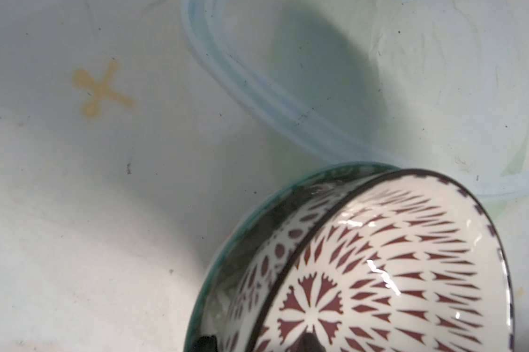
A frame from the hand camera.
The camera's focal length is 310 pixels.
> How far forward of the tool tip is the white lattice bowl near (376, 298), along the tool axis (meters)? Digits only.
0.036
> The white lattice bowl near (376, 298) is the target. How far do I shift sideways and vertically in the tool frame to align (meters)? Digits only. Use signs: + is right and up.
0.053, -0.027
